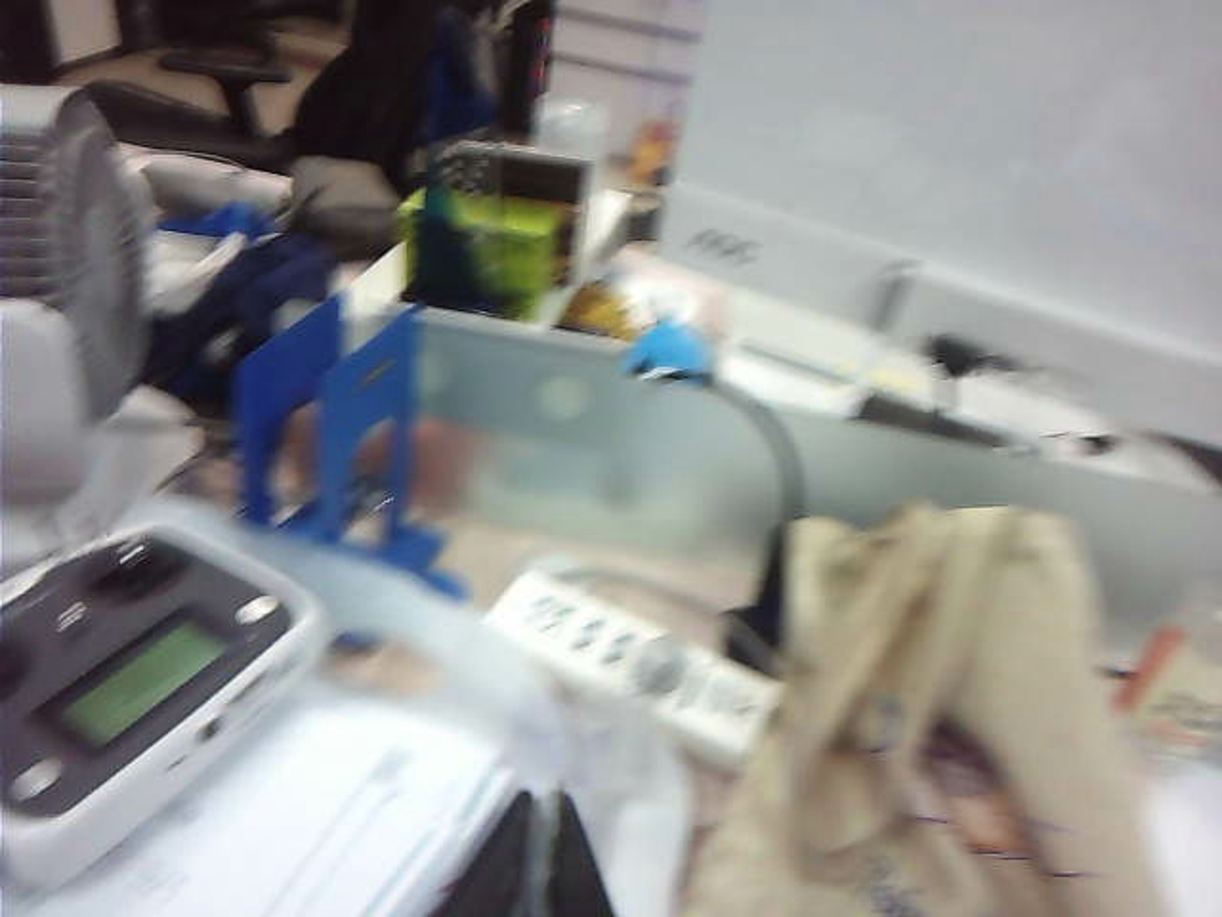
The physical length of the power strip comes to roughly 19.2 centimetres.
From the lens, the beige canvas bag is about 51.5 centimetres away.
